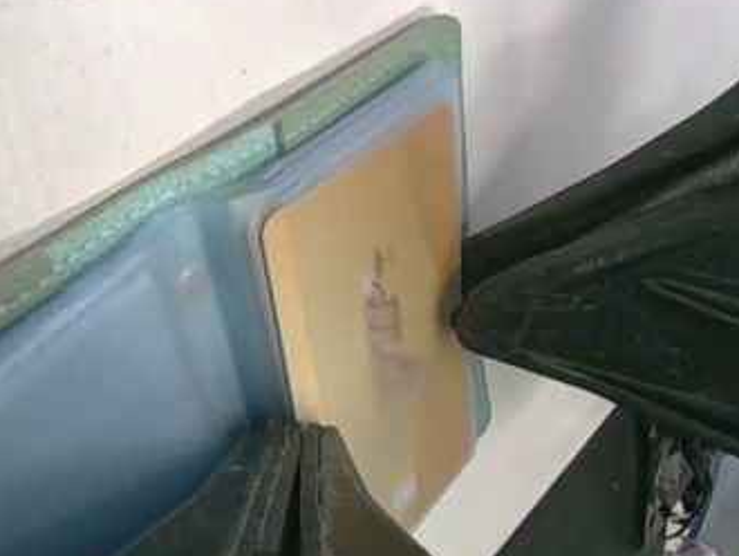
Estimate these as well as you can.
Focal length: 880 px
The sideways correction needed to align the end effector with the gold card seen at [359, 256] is 1.0 cm right.
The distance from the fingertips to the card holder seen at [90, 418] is 4.1 cm.
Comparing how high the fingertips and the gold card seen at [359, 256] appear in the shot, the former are lower.
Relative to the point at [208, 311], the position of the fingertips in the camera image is lower.
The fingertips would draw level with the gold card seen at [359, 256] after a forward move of 2.7 cm.
